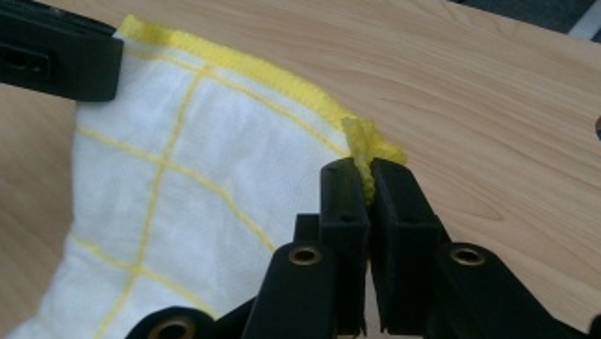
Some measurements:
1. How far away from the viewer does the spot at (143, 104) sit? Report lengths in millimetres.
135 mm
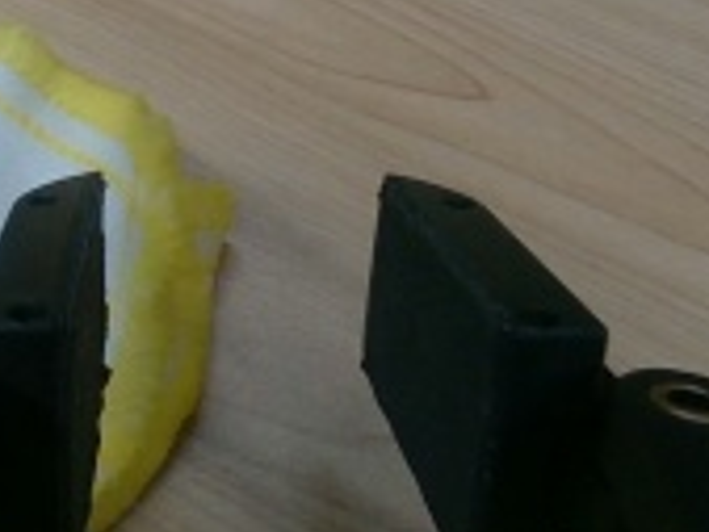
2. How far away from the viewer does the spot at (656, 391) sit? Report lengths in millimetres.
76 mm
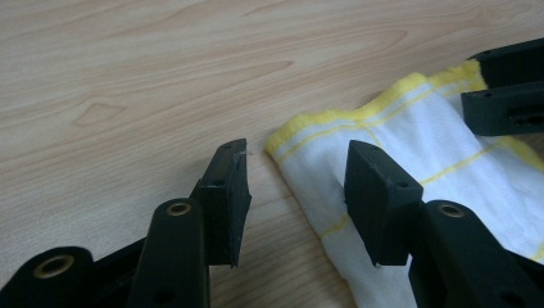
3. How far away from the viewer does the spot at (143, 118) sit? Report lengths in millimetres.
126 mm
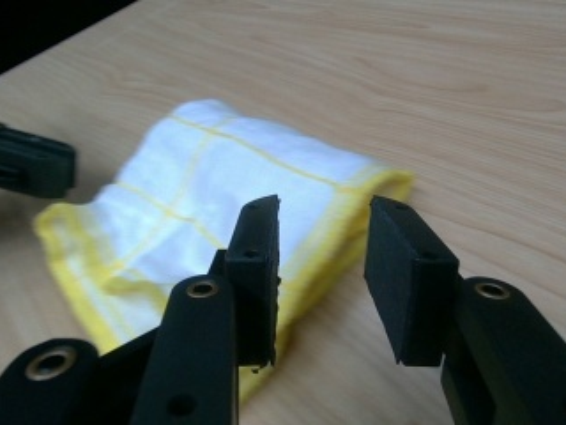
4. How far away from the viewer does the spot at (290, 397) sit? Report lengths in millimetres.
139 mm
